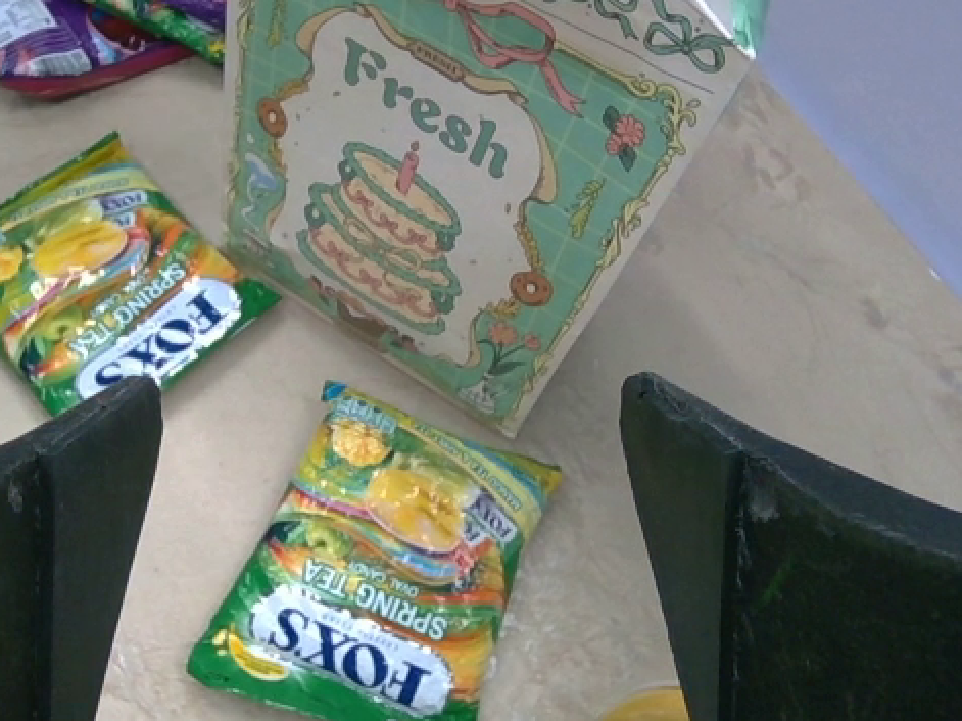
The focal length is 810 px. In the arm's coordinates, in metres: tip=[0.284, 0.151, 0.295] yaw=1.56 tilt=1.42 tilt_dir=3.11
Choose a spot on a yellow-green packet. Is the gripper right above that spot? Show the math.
Yellow-green packet: at (382, 591)
Where the gripper would land: (320, 615)
Gap right in the picture ≈ 0.028 m
Gap up in the picture ≈ 0.010 m
Picture right, in the arm's axes = (cos(yaw), sin(yaw)) = (cos(1.56), sin(1.56)) = (0.011, 1.000)
Picture up, in the arm's axes = (-sin(yaw), cos(yaw)) = (-1.000, 0.011)
Move = gap right × picture right + gap up × picture up = 0.028 × (0.011, 1.000) + 0.010 × (-1.000, 0.011) = (-0.010, 0.028) m
New position = tip + move = (0.284, 0.151) + (-0.010, 0.028) = (0.274, 0.179) m
Distance to move = √((-0.010)² + 0.028²) = 0.030 m
Lined up (within 0.02 m)? 0.030 ≥ 0.02, so no
